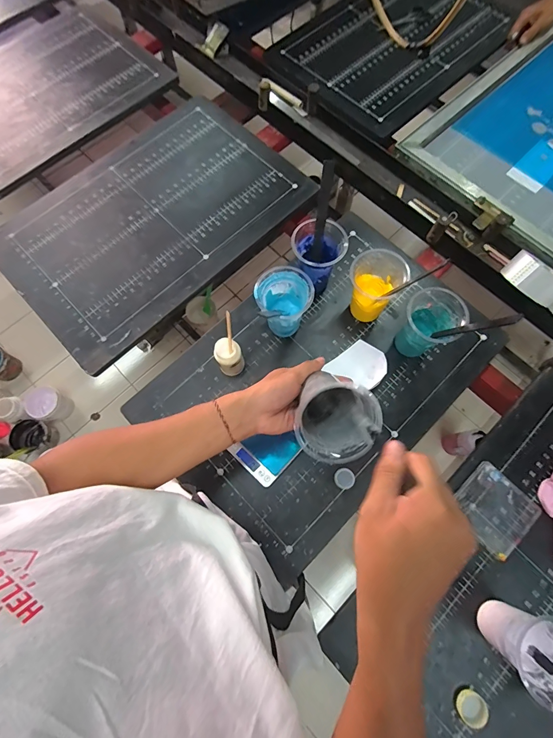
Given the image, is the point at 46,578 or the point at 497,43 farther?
the point at 497,43

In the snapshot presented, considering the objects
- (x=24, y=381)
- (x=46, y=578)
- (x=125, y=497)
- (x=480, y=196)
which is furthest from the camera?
(x=24, y=381)

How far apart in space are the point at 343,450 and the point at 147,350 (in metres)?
1.273

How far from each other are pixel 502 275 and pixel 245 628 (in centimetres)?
66.9

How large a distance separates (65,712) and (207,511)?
0.228 m

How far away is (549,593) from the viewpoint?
50.1cm

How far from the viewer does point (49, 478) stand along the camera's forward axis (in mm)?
347

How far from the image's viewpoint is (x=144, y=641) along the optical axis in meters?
0.240

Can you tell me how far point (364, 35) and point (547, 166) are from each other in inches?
21.51

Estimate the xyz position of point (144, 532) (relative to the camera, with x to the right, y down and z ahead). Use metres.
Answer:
(-0.127, 0.157, 0.329)

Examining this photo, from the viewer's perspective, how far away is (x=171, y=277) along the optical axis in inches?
26.40

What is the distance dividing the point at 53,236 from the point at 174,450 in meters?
0.588

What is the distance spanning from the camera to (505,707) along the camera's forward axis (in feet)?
1.544

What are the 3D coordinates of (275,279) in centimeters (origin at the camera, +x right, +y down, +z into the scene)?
(-0.1, -14.3, 55.0)

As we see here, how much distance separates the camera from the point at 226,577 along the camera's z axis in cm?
33.5

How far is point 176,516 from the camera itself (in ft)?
1.224

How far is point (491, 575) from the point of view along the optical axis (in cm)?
50.9

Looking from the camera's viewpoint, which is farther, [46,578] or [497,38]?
[497,38]

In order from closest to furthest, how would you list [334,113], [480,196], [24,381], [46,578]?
[46,578]
[480,196]
[334,113]
[24,381]

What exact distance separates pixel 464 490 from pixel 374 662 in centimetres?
38.0

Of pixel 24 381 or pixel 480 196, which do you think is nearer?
pixel 480 196

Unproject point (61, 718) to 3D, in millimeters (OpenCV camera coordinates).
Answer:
(-108, 175, 171)

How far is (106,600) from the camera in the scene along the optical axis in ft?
0.788
